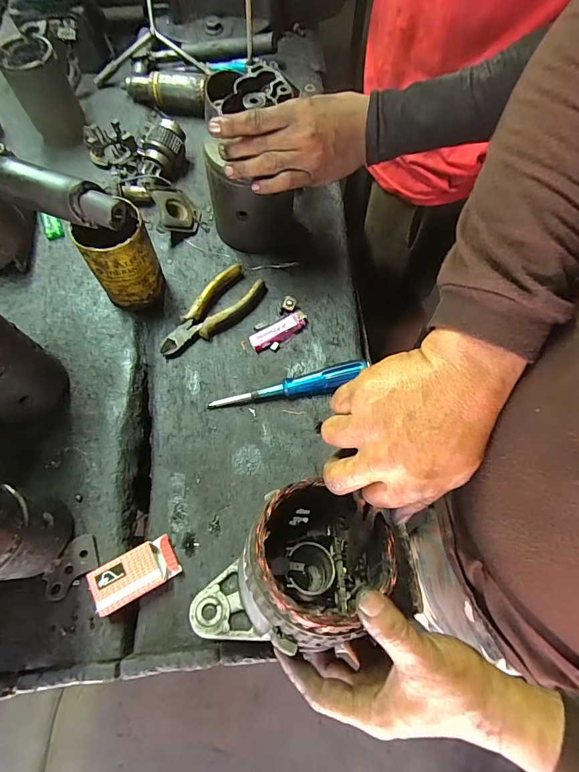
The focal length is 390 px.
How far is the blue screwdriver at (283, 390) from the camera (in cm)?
46.4
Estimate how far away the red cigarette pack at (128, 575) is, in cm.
38.2
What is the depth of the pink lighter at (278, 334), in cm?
50.1
